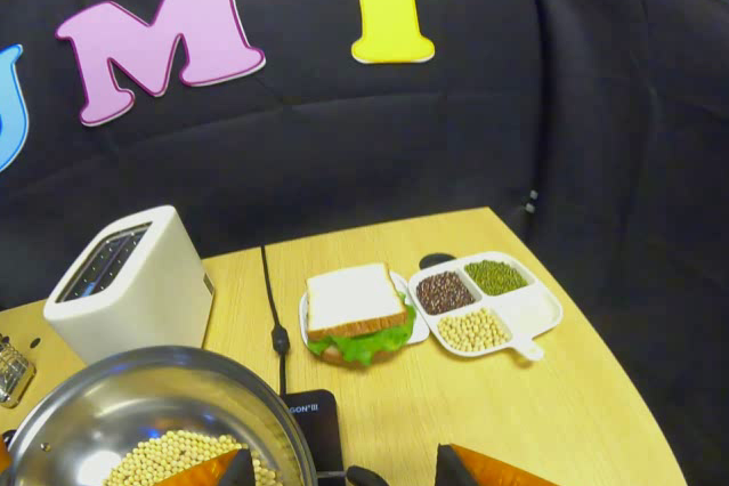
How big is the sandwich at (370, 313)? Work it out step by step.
Actual size ≈ 10.7 cm
Endpoints: (307, 325), (412, 306)
Size in the image = √((412 - 307)² + (325 - 306)²) = 107 px
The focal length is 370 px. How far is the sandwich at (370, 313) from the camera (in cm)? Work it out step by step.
Depth = focal length × actual size / size in the image = 370 × 10.7 / 107 = 37.0 cm
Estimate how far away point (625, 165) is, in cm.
52.6
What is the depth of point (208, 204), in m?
0.673
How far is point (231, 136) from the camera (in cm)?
59.1
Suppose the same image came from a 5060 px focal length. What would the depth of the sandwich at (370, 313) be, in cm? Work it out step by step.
Depth = focal length × actual size / size in the image = 5060 × 10.7 / 107 = 506.0 cm
